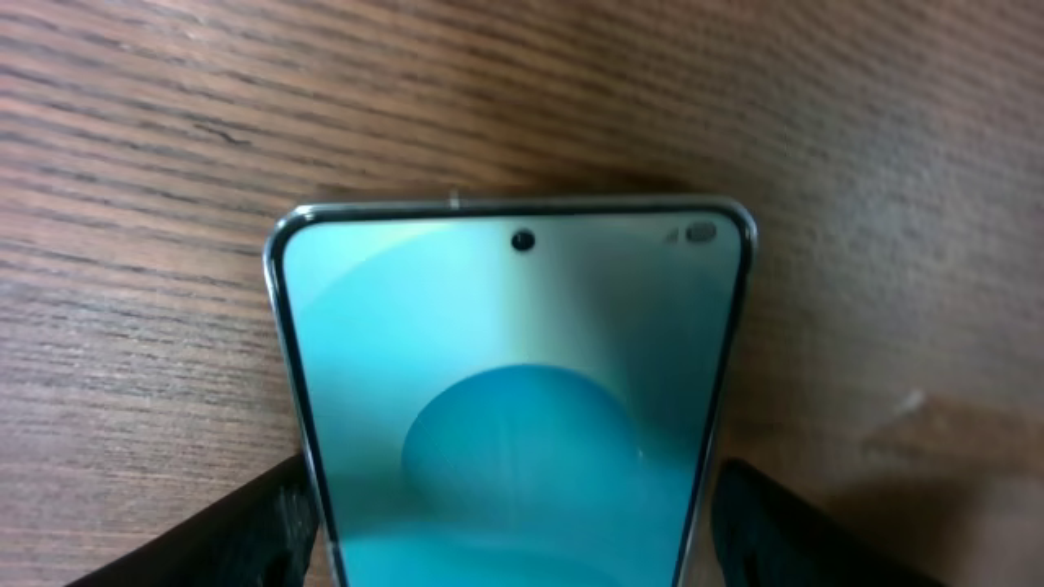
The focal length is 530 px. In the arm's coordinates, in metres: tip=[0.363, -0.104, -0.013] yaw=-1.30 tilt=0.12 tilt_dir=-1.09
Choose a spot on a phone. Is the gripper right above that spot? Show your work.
Phone: at (506, 328)
Where the gripper would land: (517, 482)
Error right in the image ≈ -0.002 m
Error up in the image ≈ 0.034 m
Image right, in the arm's axes = (cos(yaw), sin(yaw)) = (cos(-1.30), sin(-1.30)) = (0.267, -0.964)
Image up, in the arm's axes = (-sin(yaw), cos(yaw)) = (0.964, 0.267)
Move = error right × image right + error up × image up = -0.002 × (0.267, -0.964) + 0.034 × (0.964, 0.267) = (0.032, 0.011) m
New position = tip + move = (0.363, -0.104) + (0.032, 0.011) = (0.395, -0.093) m
Length of the move = √(0.032² + 0.011²) = 0.034 m
Lined up (within 0.02 m)? 0.034 ≥ 0.02, so no
